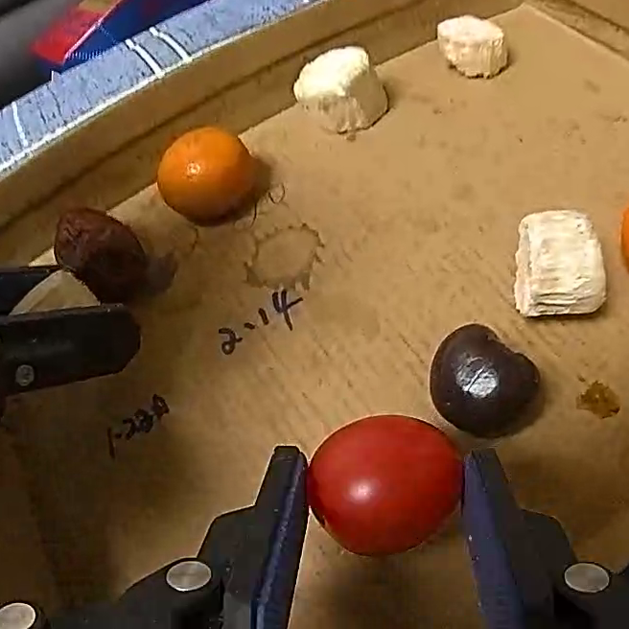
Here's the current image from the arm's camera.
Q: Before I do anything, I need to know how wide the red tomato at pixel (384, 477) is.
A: 31 mm.
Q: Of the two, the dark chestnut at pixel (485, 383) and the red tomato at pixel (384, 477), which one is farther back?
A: The dark chestnut.
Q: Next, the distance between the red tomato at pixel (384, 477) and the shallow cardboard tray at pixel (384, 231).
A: 98 mm.
